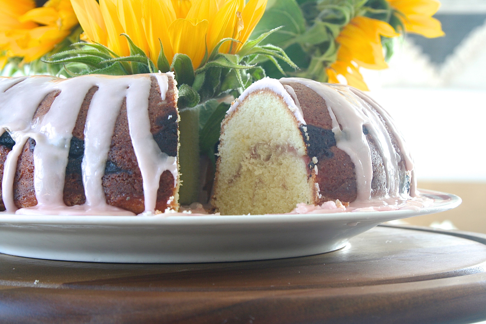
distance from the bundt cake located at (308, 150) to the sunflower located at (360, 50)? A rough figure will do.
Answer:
14 centimetres
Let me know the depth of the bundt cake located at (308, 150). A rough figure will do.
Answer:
41 centimetres
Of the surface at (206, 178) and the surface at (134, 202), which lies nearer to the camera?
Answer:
the surface at (134, 202)
